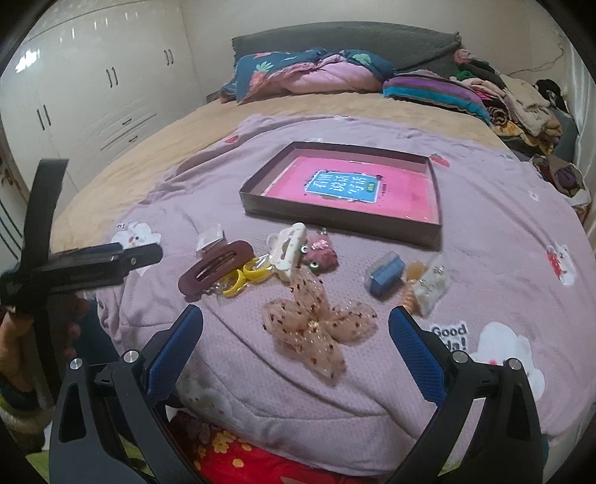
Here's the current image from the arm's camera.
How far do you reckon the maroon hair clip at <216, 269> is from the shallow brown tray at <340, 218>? ~6.8 in.
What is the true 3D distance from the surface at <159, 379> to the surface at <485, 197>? ~20.0 in.
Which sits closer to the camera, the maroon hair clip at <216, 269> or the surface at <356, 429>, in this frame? The surface at <356, 429>.
